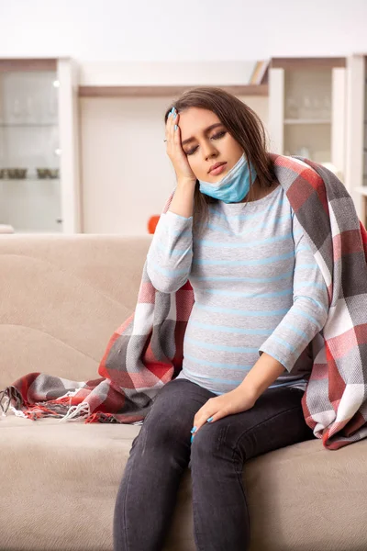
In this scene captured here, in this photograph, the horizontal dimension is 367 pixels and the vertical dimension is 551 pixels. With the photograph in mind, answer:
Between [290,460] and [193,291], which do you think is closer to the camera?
[290,460]

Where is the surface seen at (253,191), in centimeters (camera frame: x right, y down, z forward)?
(15, -18, 154)

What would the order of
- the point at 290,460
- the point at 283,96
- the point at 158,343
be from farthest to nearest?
the point at 283,96 > the point at 158,343 > the point at 290,460

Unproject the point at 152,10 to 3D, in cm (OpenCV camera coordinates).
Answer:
(-23, -195, 537)

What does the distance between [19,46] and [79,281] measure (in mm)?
3983

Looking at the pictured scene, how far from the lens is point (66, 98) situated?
16.9ft

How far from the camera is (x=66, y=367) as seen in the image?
1954mm

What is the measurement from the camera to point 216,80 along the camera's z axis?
17.6 feet

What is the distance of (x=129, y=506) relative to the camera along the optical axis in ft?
4.30

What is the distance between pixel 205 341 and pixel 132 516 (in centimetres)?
40

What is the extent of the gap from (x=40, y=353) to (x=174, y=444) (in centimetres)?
68

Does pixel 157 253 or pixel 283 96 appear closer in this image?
pixel 157 253

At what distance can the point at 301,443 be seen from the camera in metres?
1.46

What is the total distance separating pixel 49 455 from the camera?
4.90 ft

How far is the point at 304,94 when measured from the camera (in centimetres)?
517

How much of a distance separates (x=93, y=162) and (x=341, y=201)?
4.19 metres

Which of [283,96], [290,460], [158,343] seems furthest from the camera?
[283,96]

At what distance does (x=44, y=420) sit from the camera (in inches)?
68.2

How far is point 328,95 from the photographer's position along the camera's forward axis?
5270 mm

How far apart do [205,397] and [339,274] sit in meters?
0.37

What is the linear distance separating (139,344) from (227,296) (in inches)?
12.1

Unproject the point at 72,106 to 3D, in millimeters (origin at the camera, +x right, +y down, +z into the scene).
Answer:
(-786, -1194, 5152)
